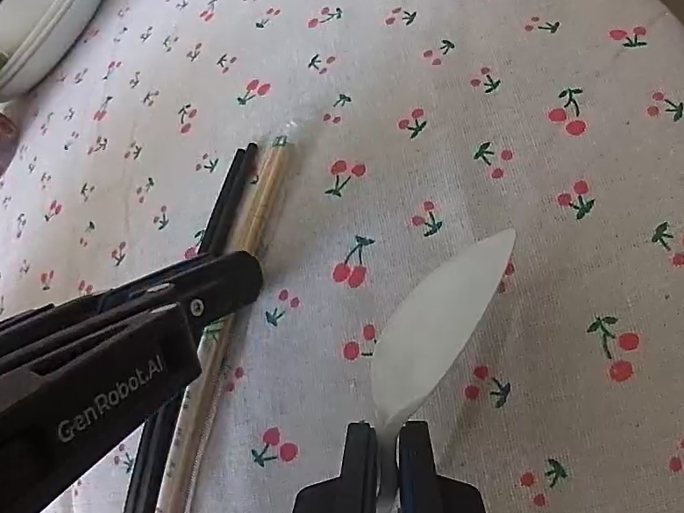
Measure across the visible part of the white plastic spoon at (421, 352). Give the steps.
Physical span ≈ 2.0 cm
Endpoints: (381, 332), (449, 366)
Apparent span = √((449 - 381)² + (366 - 332)²) = 76 px
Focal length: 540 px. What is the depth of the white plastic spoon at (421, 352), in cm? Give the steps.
Distance = focal length · physical span / apparent span = 540 · 2.0 / 76 = 14.2 cm
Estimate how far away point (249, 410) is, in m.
0.177
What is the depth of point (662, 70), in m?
0.149
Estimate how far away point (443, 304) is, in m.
0.138
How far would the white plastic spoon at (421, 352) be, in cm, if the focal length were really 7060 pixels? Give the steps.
Distance = focal length · physical span / apparent span = 7060 · 2.0 / 76 = 185.8 cm
